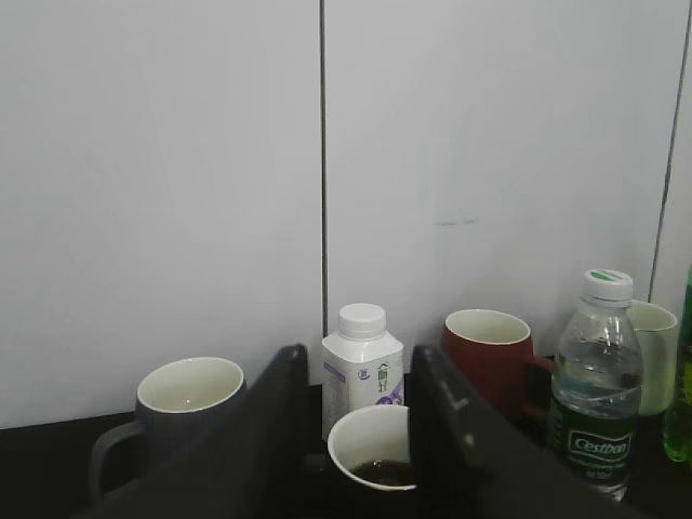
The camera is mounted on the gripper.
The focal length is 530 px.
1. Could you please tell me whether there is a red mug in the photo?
Yes, there is a dark red mug towards the right.
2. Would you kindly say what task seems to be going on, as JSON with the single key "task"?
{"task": "positioning the gripper at a white cup, perhaps to pick it up or put it down"}
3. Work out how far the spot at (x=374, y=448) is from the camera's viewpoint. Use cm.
35.9 cm
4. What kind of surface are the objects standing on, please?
A dark surface by a pale wall
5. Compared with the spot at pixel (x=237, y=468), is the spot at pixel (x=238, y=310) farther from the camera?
yep
